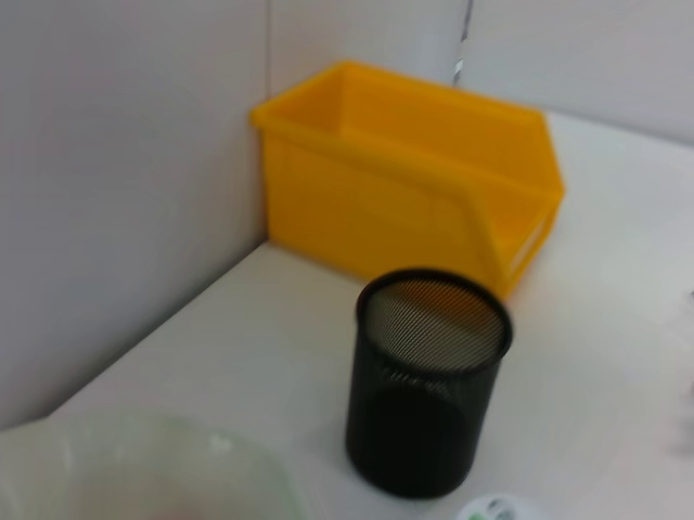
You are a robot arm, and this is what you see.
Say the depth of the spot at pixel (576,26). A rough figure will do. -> Depth: 77 centimetres.
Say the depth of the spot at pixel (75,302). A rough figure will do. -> Depth: 41 centimetres.
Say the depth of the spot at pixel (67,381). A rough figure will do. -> Depth: 43 centimetres.
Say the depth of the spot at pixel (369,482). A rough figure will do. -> Depth: 38 centimetres.
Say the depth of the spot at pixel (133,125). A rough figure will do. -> Depth: 40 centimetres.
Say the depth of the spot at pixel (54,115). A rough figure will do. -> Depth: 35 centimetres.
